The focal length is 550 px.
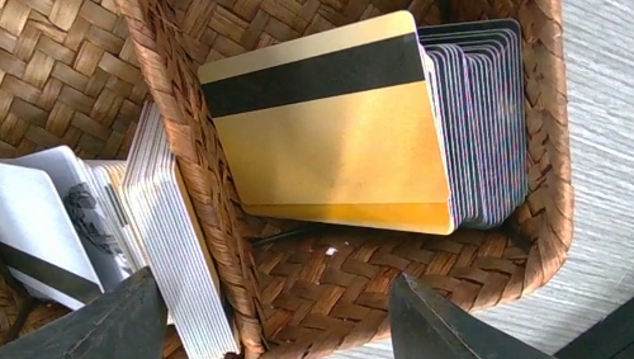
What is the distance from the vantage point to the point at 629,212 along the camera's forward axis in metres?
0.254

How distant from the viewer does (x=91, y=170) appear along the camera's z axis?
151mm

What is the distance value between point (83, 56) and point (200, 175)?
0.084 metres

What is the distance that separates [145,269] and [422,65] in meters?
0.089

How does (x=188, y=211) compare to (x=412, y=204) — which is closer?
(x=188, y=211)

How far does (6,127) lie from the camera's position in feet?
0.628

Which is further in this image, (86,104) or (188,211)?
(86,104)

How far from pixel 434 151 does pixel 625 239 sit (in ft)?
0.512

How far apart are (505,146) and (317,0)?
83 millimetres

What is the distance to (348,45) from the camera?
15.5cm

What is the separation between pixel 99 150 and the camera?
0.200m

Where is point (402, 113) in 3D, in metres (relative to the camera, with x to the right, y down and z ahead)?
(0.023, -0.018, 0.155)

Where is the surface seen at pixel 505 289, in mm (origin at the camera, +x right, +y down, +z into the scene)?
(54, 32, 159)

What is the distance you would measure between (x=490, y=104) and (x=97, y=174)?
110mm

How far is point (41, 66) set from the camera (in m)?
0.187

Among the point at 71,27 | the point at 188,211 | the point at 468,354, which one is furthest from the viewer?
the point at 71,27

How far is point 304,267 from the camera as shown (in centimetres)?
18.7

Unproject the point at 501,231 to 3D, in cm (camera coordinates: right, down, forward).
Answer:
(5.8, 1.7, 17.5)

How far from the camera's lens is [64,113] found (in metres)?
0.193

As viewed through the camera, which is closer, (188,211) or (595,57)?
(188,211)

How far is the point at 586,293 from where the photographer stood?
268mm

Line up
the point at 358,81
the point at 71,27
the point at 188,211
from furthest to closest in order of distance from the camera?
1. the point at 71,27
2. the point at 358,81
3. the point at 188,211

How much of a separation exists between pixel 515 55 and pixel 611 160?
11.8 cm
